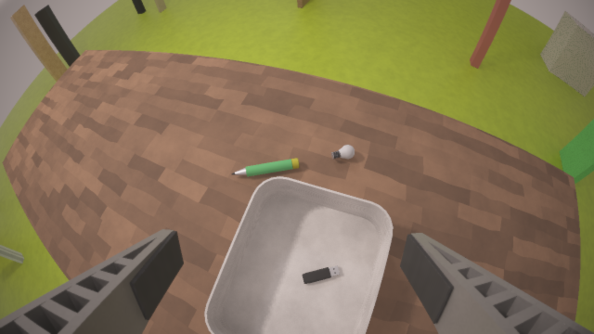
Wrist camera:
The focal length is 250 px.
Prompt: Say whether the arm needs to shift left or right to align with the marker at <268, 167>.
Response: left

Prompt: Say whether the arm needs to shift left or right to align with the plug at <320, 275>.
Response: right

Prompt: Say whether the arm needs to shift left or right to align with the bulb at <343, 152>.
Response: right

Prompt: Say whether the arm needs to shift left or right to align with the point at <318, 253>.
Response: right

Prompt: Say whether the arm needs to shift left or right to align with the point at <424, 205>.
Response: right

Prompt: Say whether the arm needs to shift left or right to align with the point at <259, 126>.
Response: left

